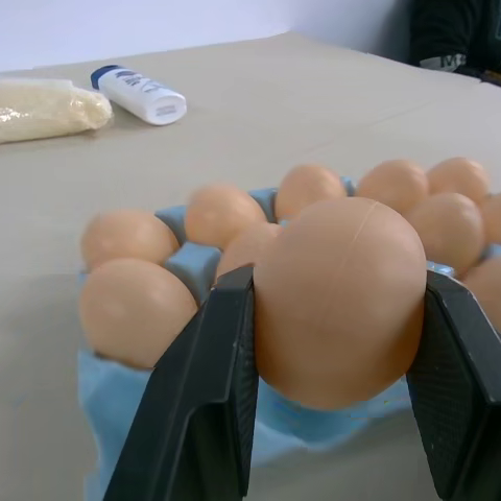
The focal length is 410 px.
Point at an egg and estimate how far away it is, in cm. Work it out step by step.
Position in the image: (340, 277)
Edge pixels: (255, 303), (423, 303)
Apparent size = 423 - 255 = 168 px
True size ~ 3.3 cm
Depth = focal length * true size / apparent size = 410 * 3.3 / 168 = 8.1 cm
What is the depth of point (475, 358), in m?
0.063
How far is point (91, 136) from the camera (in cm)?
36.6
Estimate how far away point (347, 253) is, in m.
0.077
